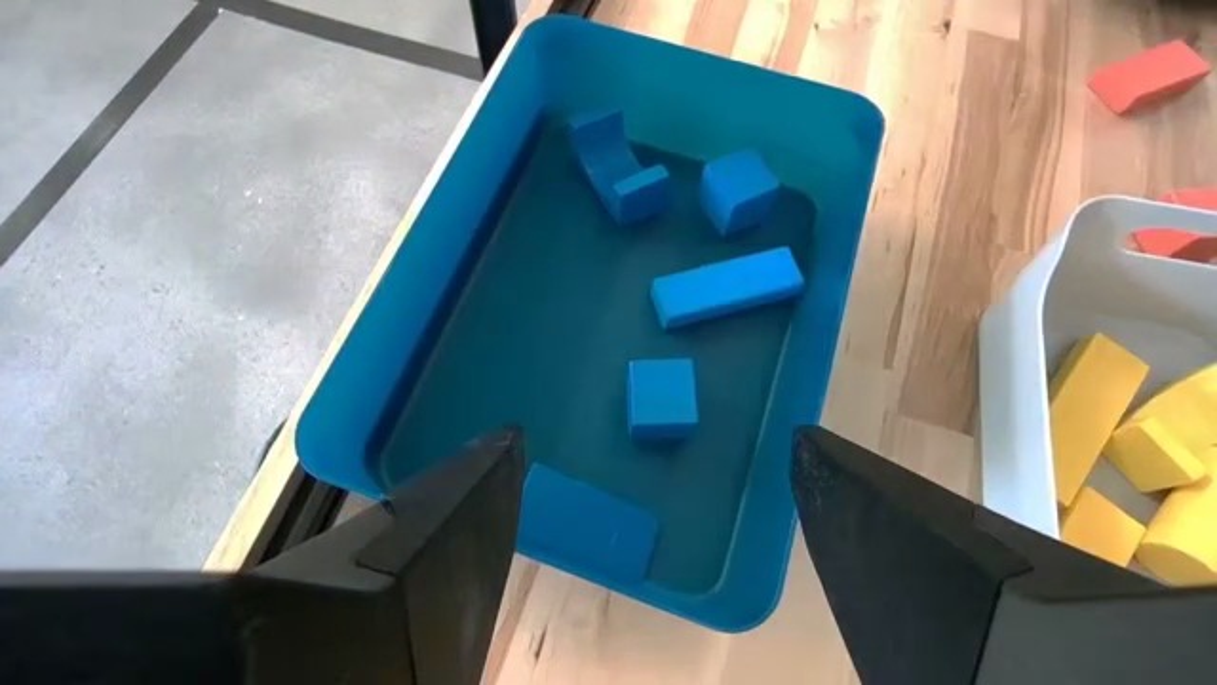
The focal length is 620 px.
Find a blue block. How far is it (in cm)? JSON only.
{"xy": [736, 284], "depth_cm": 31.2}
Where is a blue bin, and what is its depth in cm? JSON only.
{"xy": [504, 326], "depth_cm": 31.8}
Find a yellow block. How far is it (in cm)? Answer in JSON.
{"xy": [1100, 373], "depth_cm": 29.4}
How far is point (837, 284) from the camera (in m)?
0.28
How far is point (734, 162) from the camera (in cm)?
32.4
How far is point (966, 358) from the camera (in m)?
0.32
